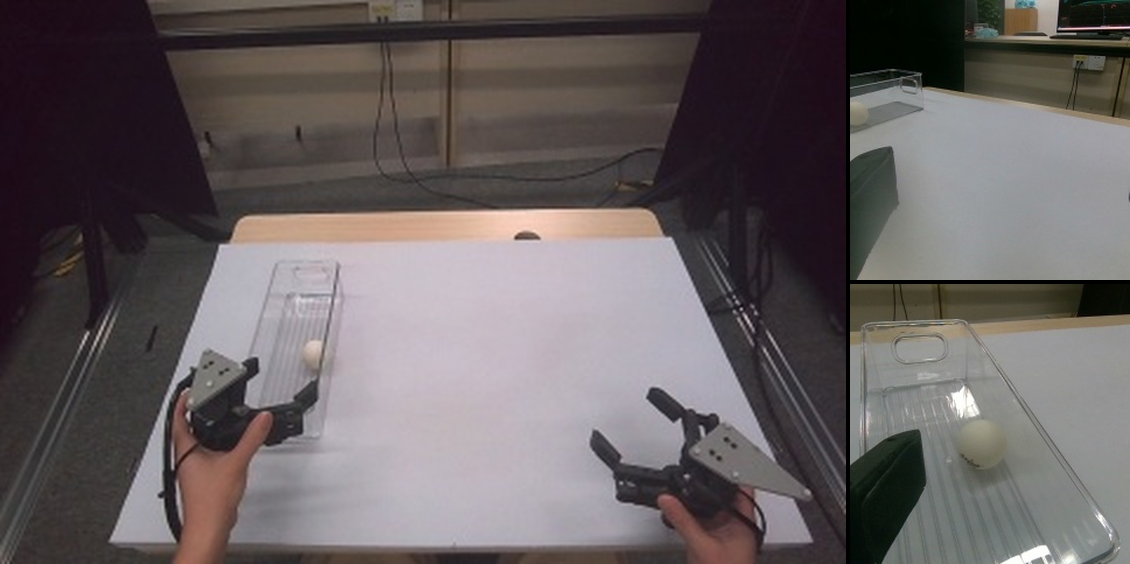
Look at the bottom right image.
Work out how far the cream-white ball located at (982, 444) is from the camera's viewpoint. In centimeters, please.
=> 19.4 cm
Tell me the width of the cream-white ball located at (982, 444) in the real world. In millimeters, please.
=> 37 mm
